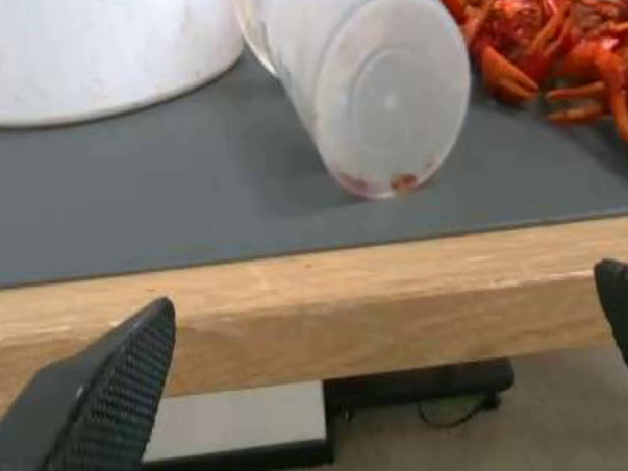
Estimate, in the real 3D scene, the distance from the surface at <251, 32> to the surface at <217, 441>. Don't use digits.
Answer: nine hundred forty-seven millimetres
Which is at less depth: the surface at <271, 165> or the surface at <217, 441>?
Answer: the surface at <271, 165>
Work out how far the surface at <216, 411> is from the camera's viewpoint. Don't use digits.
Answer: one thousand seventy-six millimetres
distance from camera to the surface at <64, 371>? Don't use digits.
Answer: ninety-two millimetres
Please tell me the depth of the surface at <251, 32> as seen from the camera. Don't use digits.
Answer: two hundred sixty-eight millimetres
